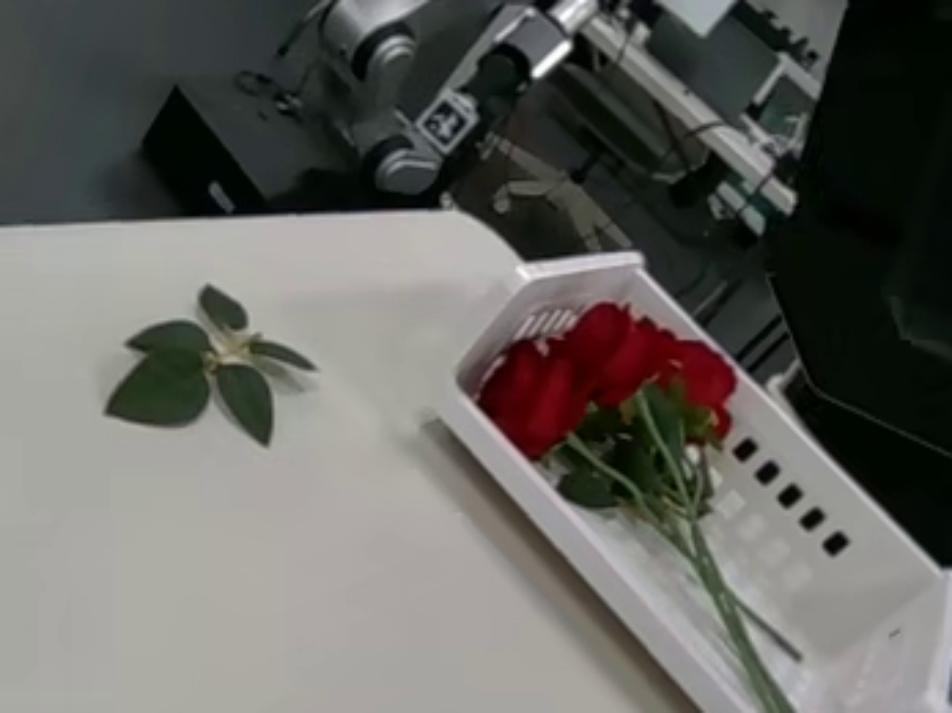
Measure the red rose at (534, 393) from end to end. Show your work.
Actual size ≈ 7.3 cm
Endpoints: (499, 359), (573, 432)
Apparent size = √((573 - 499)² + (432 - 359)²) = 104 px
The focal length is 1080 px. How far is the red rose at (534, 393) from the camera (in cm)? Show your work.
Distance from the camera = focal length × actual size / apparent size = 1080 × 7.3 / 104 = 75.8 cm
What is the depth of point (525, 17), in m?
2.057
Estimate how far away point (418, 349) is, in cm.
80.6
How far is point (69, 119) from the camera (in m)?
2.351
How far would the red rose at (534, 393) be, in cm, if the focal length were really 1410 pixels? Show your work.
Distance from the camera = focal length × actual size / apparent size = 1410 × 7.3 / 104 = 99.0 cm
